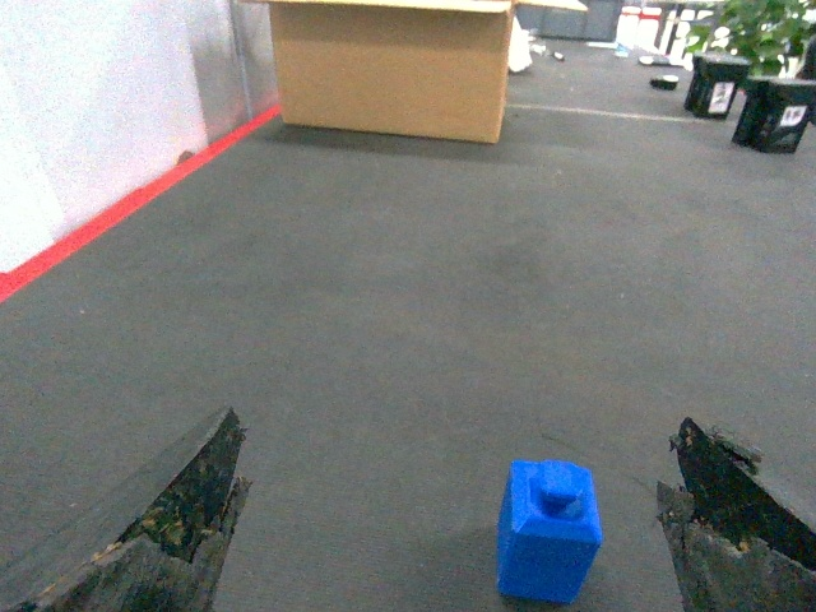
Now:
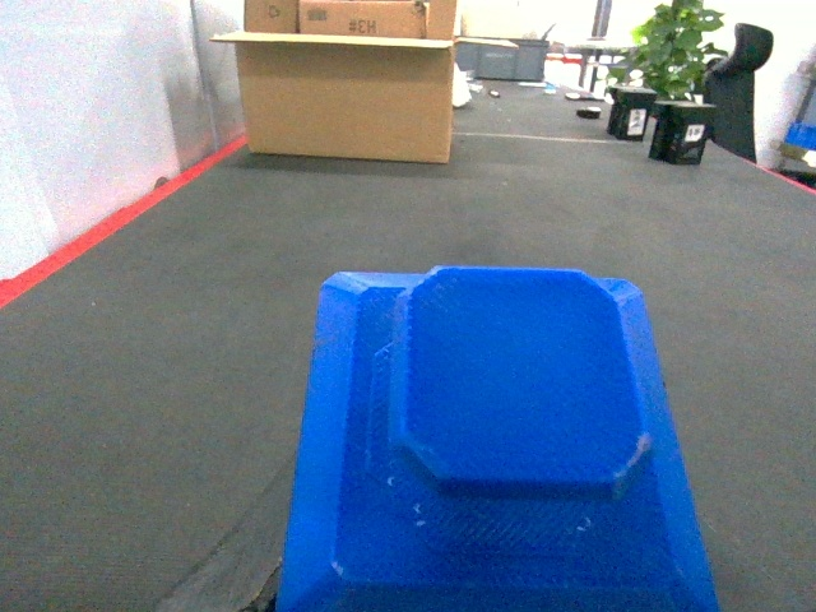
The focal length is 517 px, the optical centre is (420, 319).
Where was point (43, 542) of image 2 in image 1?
out of view
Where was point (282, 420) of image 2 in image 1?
[258, 491]
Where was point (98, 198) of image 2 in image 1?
[111, 178]
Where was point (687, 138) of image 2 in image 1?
[783, 121]
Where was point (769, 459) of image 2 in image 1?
out of view
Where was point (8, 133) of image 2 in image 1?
[2, 110]
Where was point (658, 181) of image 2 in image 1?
[741, 175]
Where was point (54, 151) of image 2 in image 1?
[58, 128]
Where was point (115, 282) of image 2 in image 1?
[110, 283]
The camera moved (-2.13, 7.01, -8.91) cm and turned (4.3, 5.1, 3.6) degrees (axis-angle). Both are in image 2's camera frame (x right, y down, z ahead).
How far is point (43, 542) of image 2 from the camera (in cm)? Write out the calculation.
Match in image 1: out of view, so can't triangulate
Estimated depth: about 32.5 cm
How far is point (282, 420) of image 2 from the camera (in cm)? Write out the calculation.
Match in image 1: (258, 491)
Lens distortion: small
With the camera's turn undone = (258, 491) rotated by (-4.3, -5.1, -3.6) degrees = (213, 554)
Shift in y = 554 - 420 = 134 px
Pixels from centre = 554 - 319 = 235 px
Depth = (focal length * move down - pixels from centre * move ahead) / shift = (517 * 7.01 - 235 * (-8.91)) / 134 = (3624.17 - (-2093.85)) / 134 = 5718.02 / 134 = 42.7 cm
